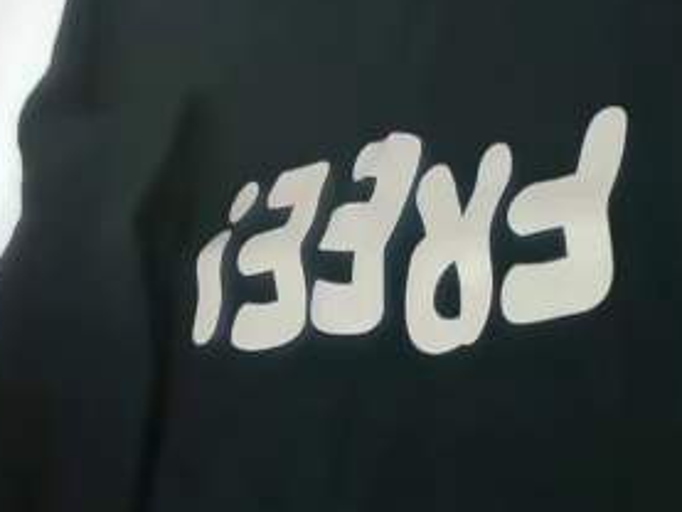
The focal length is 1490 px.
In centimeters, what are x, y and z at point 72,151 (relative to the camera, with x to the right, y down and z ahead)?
(-9.0, -3.5, 52.7)

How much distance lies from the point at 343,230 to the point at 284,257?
0.086 feet

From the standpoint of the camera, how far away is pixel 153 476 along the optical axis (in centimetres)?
43.3

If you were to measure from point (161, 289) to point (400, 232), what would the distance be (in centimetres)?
11.7

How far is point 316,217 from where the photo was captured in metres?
0.404

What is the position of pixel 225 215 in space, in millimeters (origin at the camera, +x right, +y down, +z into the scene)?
(-34, -12, 447)

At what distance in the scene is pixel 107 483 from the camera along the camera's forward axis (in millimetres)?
446

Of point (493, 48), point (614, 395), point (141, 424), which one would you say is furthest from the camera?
point (141, 424)

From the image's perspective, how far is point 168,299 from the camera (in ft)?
1.505

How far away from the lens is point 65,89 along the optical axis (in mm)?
554

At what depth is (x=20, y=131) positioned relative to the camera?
565 mm

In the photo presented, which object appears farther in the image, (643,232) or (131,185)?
(131,185)

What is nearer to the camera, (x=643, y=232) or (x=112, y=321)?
(x=643, y=232)

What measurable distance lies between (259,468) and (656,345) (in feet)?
0.456

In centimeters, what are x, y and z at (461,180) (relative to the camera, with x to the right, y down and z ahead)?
(2.8, -1.8, 35.4)

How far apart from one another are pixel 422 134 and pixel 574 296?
3.26 inches

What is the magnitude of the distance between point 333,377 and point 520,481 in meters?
0.082

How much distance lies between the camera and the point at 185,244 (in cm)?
46.1

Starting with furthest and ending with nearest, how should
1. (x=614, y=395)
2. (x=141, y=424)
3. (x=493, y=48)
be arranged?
(x=141, y=424) → (x=493, y=48) → (x=614, y=395)

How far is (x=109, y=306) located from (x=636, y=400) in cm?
23.1

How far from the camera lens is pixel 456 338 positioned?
337 millimetres

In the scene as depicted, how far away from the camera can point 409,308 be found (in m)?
0.355

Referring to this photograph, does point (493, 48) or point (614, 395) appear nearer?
point (614, 395)
